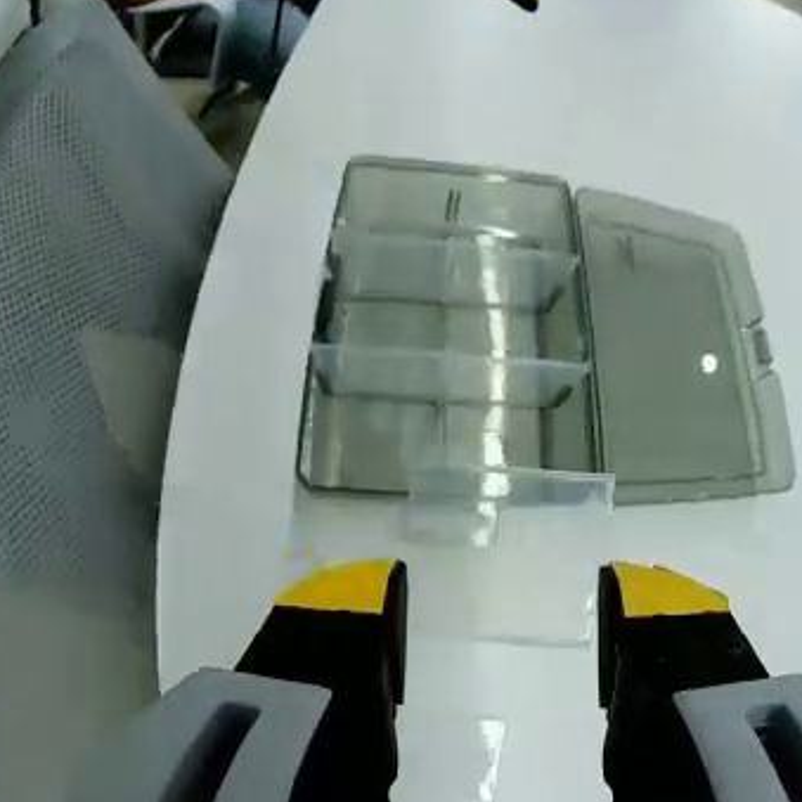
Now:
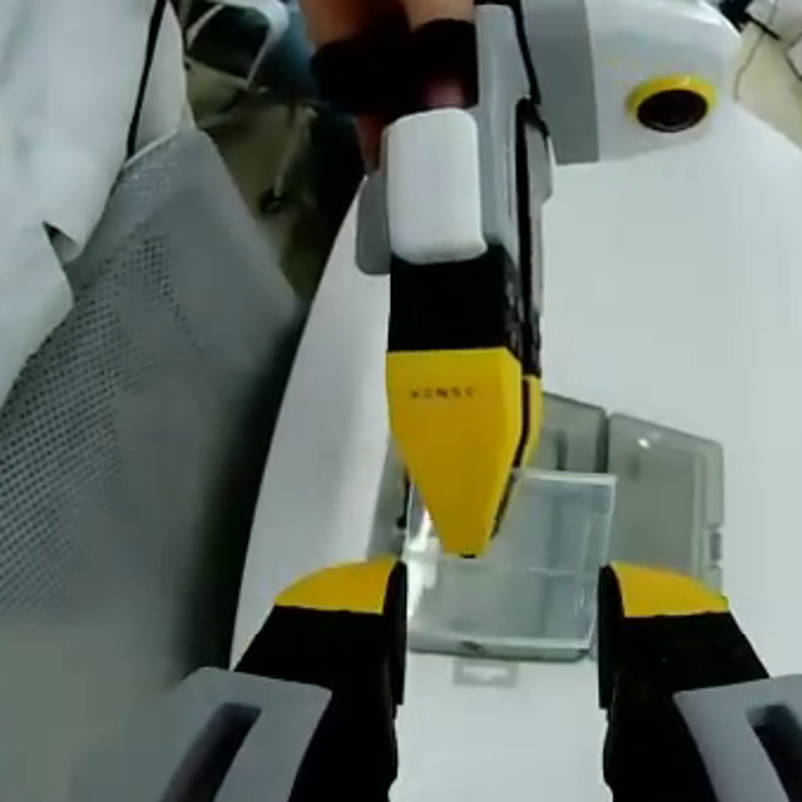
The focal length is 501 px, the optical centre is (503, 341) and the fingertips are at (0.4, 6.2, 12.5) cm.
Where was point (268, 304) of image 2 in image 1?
[200, 175]
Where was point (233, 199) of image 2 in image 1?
[141, 65]
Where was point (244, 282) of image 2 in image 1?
[169, 149]
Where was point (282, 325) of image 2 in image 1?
[216, 197]
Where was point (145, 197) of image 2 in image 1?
[51, 53]
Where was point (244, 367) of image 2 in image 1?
[178, 250]
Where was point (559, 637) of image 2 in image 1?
[562, 469]
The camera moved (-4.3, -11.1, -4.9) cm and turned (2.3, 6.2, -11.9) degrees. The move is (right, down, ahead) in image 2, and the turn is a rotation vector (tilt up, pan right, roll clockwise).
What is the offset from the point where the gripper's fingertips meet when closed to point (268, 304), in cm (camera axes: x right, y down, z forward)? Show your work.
In image 1: (200, 175)
Lens distortion: too large to triangulate
Estimated depth ≈ 28.0 cm
Right of the camera ≈ -14.3 cm
Down from the camera ≈ -2.3 cm
Offset = (right, down, depth) − fingertips = (-14.3, -2.3, 28.0) − (0.4, 6.2, 12.5) = (-14.7, -8.5, 15.5) cm
Would closing now pinch that exact spot? no
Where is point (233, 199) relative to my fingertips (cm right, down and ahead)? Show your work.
In image 1: (141, 65)
Lens distortion: too large to triangulate
Estimated depth ≈ 22.0 cm
Right of the camera ≈ -13.7 cm
Down from the camera ≈ -7.2 cm
Offset = (right, down, depth) − fingertips = (-13.7, -7.2, 22.0) − (0.4, 6.2, 12.5) = (-14.1, -13.4, 9.5) cm
Would closing now pinch that exact spot? no
